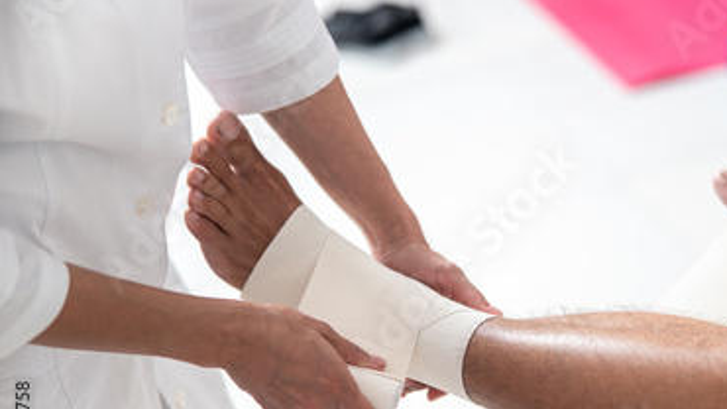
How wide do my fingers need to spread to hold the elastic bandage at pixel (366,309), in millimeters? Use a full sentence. In reality, the elastic bandage at pixel (366,309) is 81 millimeters wide.
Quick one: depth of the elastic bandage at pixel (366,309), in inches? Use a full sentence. The estimated depth of the elastic bandage at pixel (366,309) from the camera is 51.0 inches.
